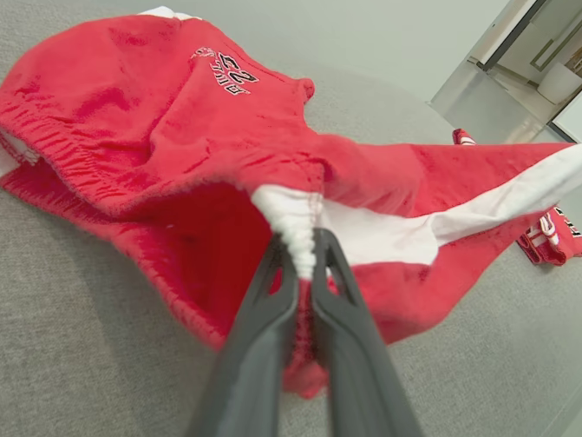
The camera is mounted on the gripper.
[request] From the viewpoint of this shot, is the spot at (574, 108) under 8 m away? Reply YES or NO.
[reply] YES
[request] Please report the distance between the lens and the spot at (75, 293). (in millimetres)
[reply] 171 mm
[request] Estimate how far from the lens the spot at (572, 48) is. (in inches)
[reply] 145.8 in
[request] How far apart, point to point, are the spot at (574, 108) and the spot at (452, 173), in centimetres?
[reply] 411.2 cm
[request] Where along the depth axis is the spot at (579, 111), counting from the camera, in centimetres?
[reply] 354.1 cm
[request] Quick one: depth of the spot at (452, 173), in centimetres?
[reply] 24.6 cm
